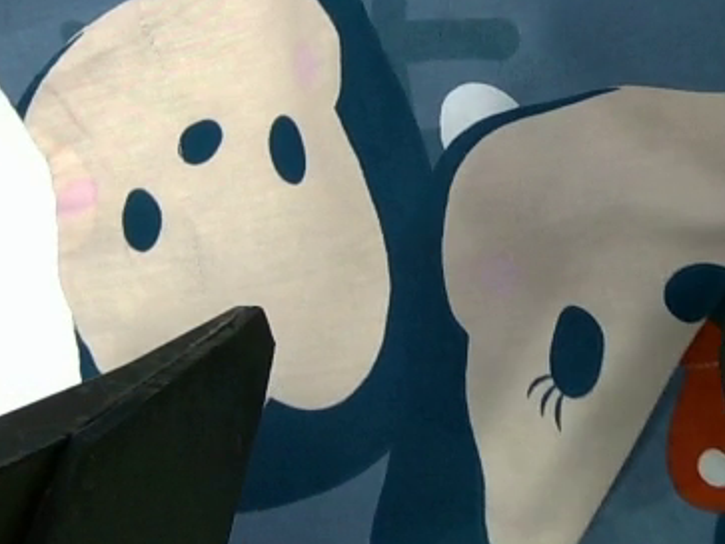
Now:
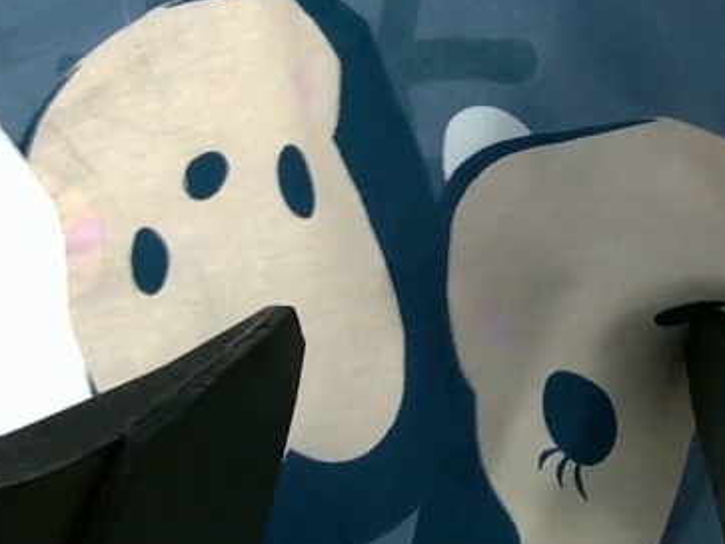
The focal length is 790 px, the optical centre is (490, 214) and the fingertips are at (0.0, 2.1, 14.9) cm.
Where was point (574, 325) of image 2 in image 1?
[562, 276]
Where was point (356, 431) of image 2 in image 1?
[334, 380]
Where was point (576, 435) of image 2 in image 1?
[564, 368]
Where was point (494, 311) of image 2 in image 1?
[488, 265]
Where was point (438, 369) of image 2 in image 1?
[425, 318]
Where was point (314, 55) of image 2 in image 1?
[317, 31]
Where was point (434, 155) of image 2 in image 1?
[431, 126]
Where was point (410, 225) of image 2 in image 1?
[405, 189]
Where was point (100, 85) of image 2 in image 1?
[102, 52]
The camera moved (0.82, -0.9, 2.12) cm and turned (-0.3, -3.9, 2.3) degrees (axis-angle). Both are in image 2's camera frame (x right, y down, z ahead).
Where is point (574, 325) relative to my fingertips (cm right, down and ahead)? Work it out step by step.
Match in image 1: (562, 276)
Lens distortion: small
Without the rotation = (562, 276) rotated by (0.3, 3.9, -2.3) degrees = (619, 268)
Parallax in y = 268 - 325 = -57 px
Pixels from centre = 268 - 214 = 54 px
Depth = (focal length * move down - pixels from centre * move ahead) / parallax = (790 * (-0.9) - 54 * 2.12) / (-57) = (-711 - 114.48) / (-57) = -825.48 / (-57) = 14.5 cm
Right of the camera = (x - centre x) * depth / focal length = (574 - 490) * 14.5 / 790 = 1.5 cm
Down from the camera = (y - centre y) * depth / focal length = (325 - 214) * 14.5 / 790 = 2.0 cm
Offset = (right, down, depth) - fingertips = (1.5, 2.0, 14.5) - (0.0, 2.1, 14.9) = (1.5, -0.1, -0.4) cm
Between the fingers? yes
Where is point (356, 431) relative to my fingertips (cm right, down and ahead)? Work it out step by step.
Match in image 1: (334, 380)
Lens distortion: small
Without the rotation = (334, 380) rotated by (0.3, 3.9, -2.3) degrees = (396, 379)
Parallax in y = 379 - 431 = -52 px
Pixels from centre = 379 - 214 = 165 px
Depth = (focal length * move down - pixels from centre * move ahead) / parallax = (790 * (-0.9) - 165 * 2.12) / (-52) = (-711 - 349.8) / (-52) = -1060.8 / (-52) = 20.4 cm
Right of the camera = (x - centre x) * depth / focal length = (356 - 490) * 20.4 / 790 = -3.5 cm
Down from the camera = (y - centre y) * depth / focal length = (431 - 214) * 20.4 / 790 = 5.6 cm
Offset = (right, down, depth) - fingertips = (-3.5, 5.6, 20.4) - (0.0, 2.1, 14.9) = (-3.5, 3.5, 5.5) cm
Between the fingers? no
